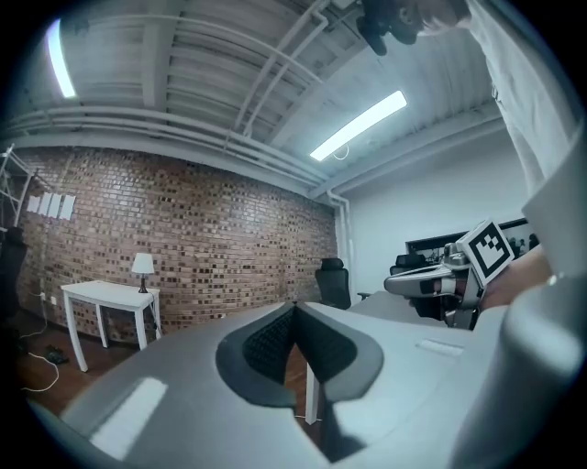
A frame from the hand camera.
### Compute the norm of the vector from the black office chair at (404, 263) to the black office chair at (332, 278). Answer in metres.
1.060 meters

